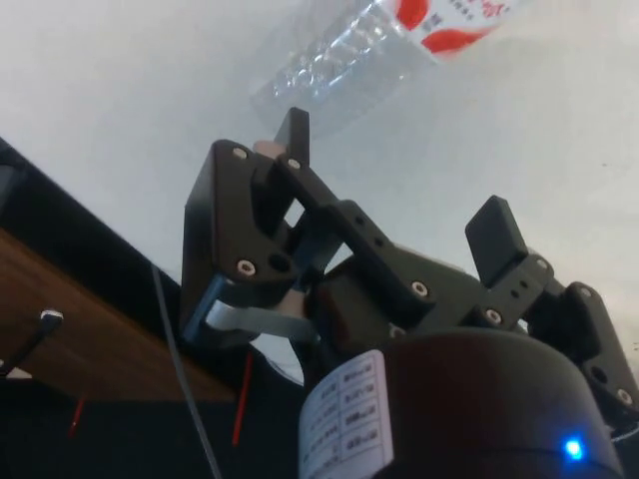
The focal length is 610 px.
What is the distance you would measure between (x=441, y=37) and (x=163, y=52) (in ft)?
0.643

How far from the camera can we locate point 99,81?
16.96 inches

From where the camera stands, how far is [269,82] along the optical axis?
0.409 m

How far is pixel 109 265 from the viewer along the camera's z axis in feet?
2.795

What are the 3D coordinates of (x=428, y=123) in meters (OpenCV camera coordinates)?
(0.075, -0.089, 0.424)

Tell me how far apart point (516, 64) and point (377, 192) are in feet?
0.523

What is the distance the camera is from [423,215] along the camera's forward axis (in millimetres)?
517

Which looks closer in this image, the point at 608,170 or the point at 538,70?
the point at 538,70

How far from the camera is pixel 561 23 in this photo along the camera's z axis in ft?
1.128

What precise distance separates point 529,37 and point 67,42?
29.2 centimetres

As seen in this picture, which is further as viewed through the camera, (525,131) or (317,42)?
(525,131)

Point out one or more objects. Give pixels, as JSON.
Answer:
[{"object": "bottle", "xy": [389, 45]}]

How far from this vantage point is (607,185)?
0.455 metres

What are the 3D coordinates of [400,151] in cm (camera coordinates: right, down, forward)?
(5.9, -7.4, 45.2)

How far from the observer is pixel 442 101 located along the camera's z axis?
40.4cm

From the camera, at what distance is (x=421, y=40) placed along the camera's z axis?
0.294 meters

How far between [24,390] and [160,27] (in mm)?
1180

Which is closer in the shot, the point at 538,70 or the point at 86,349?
the point at 538,70
